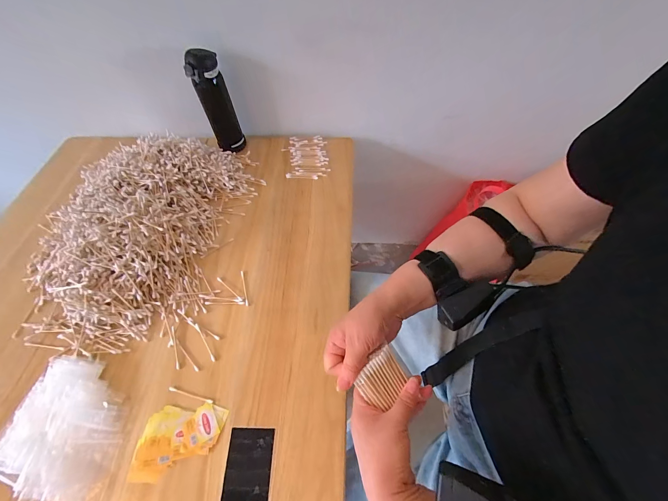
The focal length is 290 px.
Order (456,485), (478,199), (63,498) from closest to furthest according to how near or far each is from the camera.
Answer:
1. (456,485)
2. (63,498)
3. (478,199)

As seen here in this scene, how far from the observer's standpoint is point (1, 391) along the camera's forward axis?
1.419ft

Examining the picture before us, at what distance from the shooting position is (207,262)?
541 mm

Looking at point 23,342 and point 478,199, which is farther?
point 478,199

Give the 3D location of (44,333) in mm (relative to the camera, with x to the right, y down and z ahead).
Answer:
(-482, 139, 475)

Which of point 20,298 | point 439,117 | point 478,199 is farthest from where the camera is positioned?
point 478,199

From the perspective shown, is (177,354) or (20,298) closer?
(177,354)

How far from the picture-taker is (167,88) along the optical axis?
2.240 ft

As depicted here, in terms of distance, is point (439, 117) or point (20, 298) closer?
point (20, 298)

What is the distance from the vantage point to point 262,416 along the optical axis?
40.8 cm

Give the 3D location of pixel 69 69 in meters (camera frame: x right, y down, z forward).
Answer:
(-0.585, -0.399, 0.630)

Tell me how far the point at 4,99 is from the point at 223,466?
938 mm

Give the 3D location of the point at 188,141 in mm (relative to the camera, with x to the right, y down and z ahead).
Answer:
(-312, -232, 609)

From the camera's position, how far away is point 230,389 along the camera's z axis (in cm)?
42.8

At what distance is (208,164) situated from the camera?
0.602m

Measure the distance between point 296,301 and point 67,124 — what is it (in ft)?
2.643

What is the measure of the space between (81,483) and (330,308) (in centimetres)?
39.6

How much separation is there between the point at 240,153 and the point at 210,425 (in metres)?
0.579

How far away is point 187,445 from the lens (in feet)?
1.274

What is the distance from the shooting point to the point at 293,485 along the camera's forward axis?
1.180ft

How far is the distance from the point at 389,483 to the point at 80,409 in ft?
1.401

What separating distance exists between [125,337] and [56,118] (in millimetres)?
660

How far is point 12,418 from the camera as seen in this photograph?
413mm
